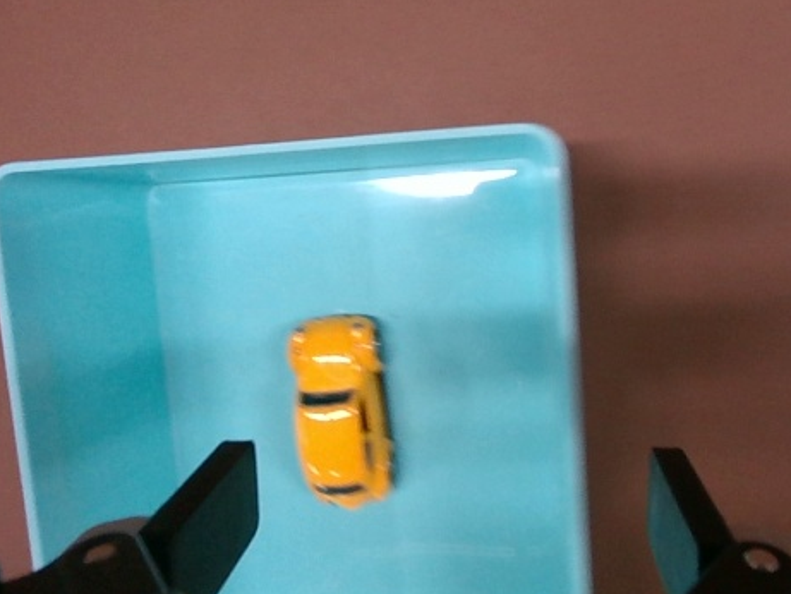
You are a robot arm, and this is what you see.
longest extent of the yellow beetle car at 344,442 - 103 mm
